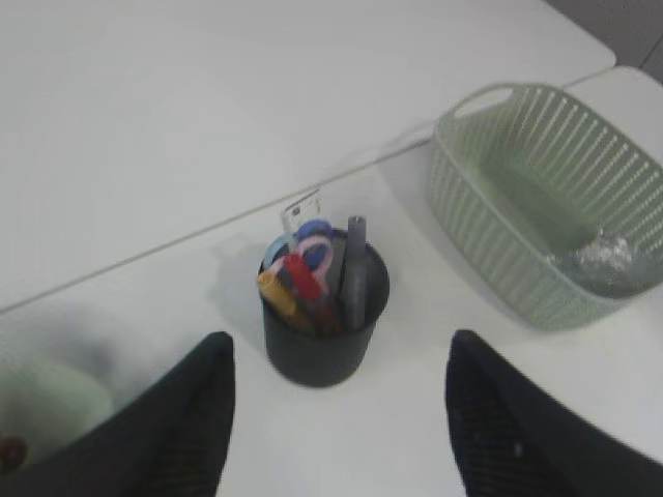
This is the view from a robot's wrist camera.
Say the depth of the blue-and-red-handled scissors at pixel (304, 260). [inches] ~12.4 in
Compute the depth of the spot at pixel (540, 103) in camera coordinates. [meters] ~0.479 m
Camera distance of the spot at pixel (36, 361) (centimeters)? ~34.3 cm
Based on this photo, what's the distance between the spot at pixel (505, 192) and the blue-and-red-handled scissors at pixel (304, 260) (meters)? ~0.295 m
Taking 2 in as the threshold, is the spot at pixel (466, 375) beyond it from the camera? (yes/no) yes
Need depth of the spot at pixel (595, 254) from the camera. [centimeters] ~43.9 cm
